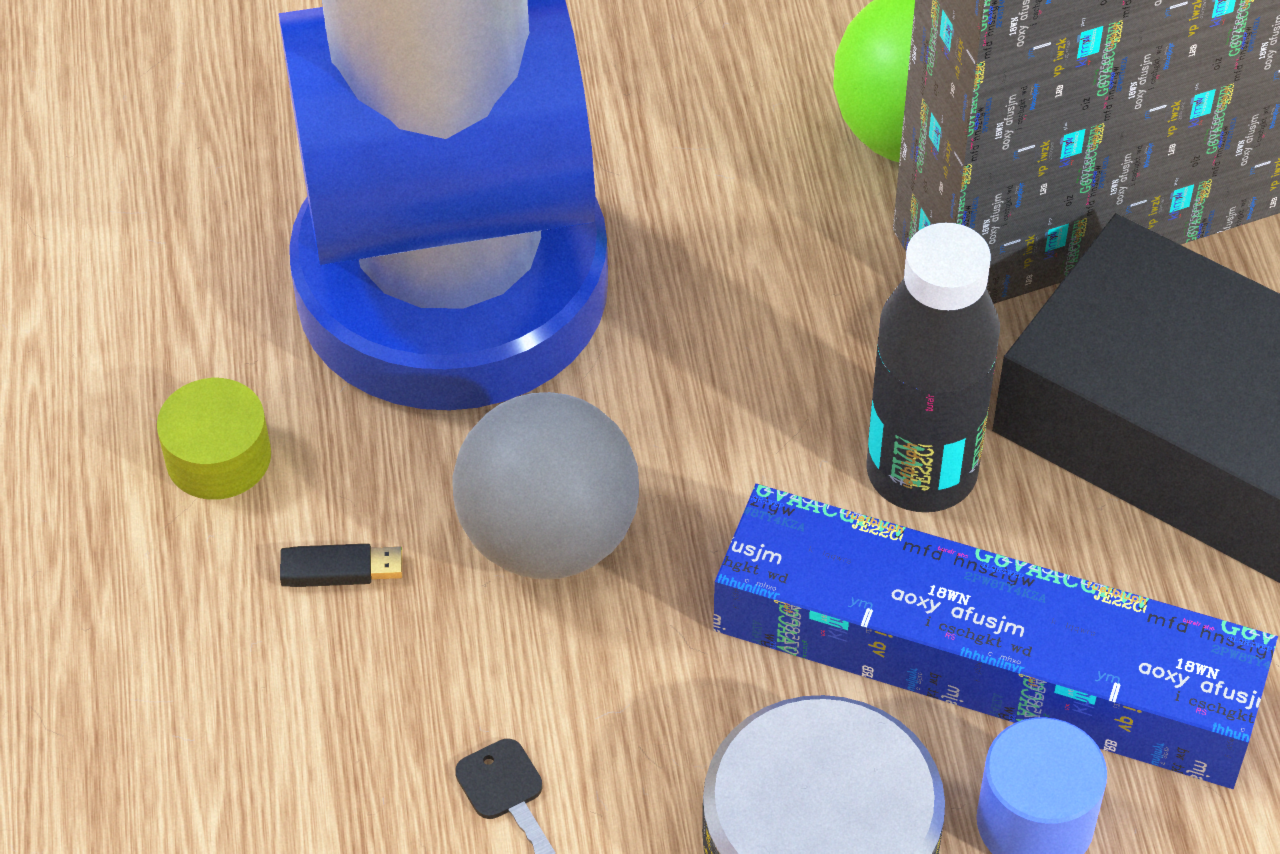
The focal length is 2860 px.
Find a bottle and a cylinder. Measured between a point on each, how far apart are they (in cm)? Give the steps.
Bottle: pixel (934, 372), depth ≈ 104.3 cm
Cylinder: pixel (1041, 789), depth ≈ 99.8 cm
Offset in the image plane ≈ 15.0 cm
Depth offset = 104.3 − 99.8 = 4.5 cm
Total distance = √(offset in the image plane² + depth offset²) = √(15.0² + 4.5²) = 15.7 cm
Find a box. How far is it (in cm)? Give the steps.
Pixel: (993, 633)
Edge pixels: (726, 553), (1256, 713)
Size in pixels = √((1256 − 726)² + (713 − 553)²) = 554 px
Real size ≈ 20.0 cm
Depth = focal length × real size ÷ size in pixels = 2860 × 20.0 ÷ 554 = 103.2 cm
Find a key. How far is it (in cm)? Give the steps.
Pixel: (504, 787)
Edge pixels: (488, 818), (541, 786)
Size in pixels = √((541 − 488)² + (818 − 786)²) = 62 px
Real size ≈ 2.3 cm
Depth = focal length × real size ÷ size in pixels = 2860 × 2.3 ÷ 62 = 106.1 cm
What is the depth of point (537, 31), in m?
1.06
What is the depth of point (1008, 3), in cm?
102.9
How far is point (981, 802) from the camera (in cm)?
101.9
